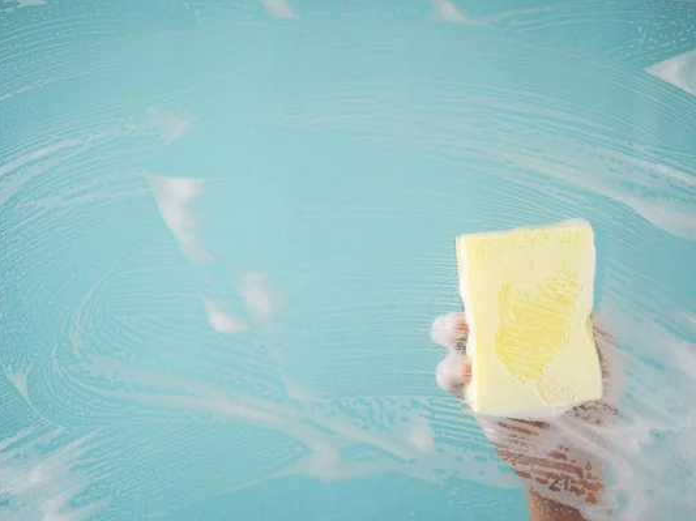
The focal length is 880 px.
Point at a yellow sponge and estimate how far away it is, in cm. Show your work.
Location: (530, 320)
Endpoints: (528, 229), (530, 417)
Apparent size = sqrt((530 - 528)^2 + (417 - 229)^2) = 188 px
Physical size ≈ 12.7 cm
Distance = focal length * physical size / apparent size = 880 * 12.7 / 188 = 59.4 cm
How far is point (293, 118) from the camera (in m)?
0.642
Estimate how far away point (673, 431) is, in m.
0.667
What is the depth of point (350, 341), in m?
0.648
